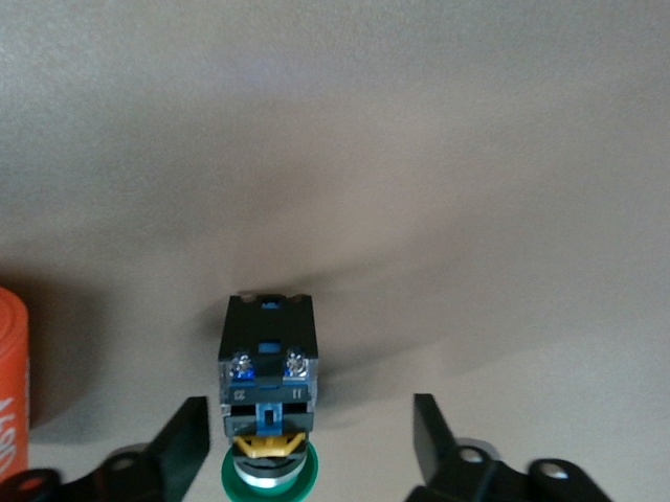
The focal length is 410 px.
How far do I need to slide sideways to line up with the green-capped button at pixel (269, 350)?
left by 0.4 inches
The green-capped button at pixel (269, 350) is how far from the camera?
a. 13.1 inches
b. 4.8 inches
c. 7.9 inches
b
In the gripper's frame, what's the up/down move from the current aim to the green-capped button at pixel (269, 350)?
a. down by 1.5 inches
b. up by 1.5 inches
b
